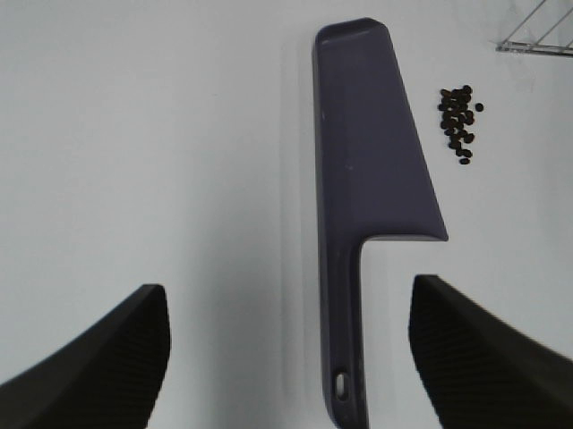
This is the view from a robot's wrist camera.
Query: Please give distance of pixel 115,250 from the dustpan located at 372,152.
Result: 23 centimetres
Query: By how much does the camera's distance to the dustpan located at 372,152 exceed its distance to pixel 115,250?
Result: 6 centimetres
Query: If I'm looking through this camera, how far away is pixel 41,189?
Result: 34 centimetres
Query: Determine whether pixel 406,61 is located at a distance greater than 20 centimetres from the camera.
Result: yes
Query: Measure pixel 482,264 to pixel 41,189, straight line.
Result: 37 centimetres
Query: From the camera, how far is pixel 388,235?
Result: 38 centimetres
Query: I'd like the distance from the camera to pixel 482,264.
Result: 39 centimetres
